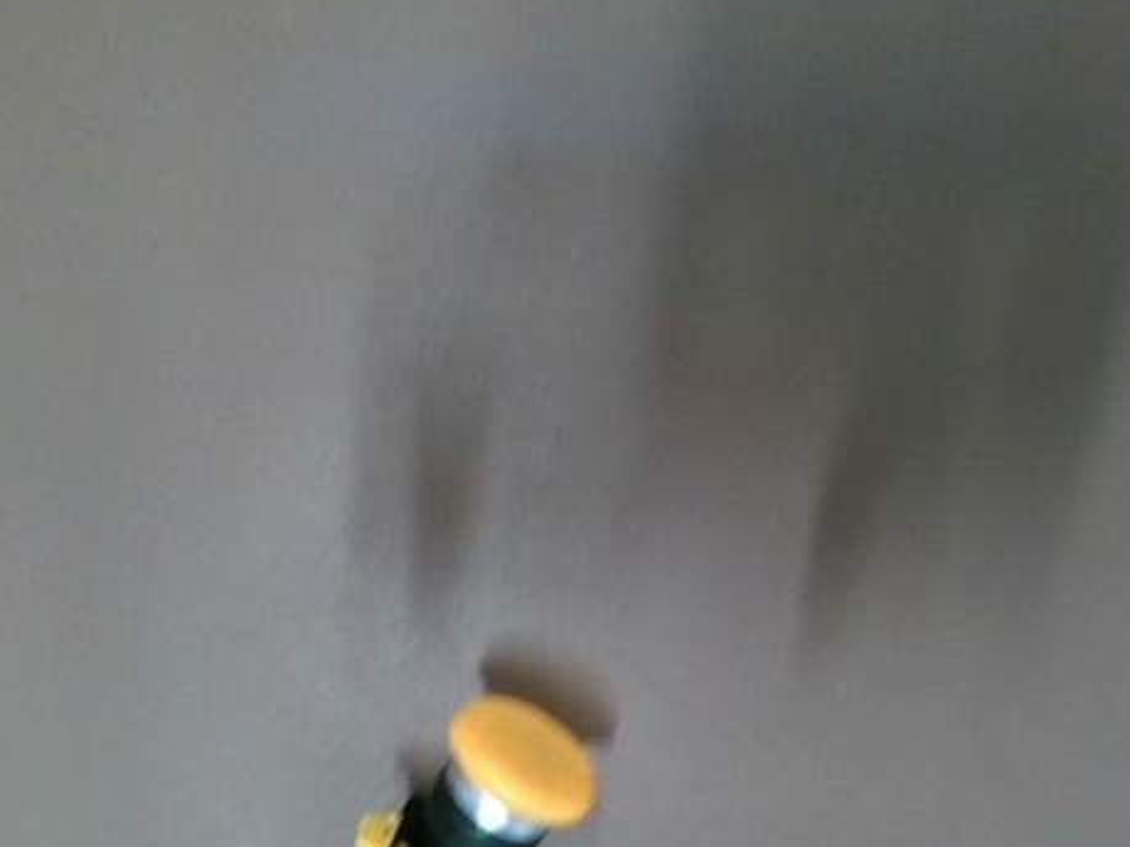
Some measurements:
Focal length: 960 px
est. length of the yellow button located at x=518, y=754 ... 0.037m
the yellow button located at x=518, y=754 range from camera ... 0.217m
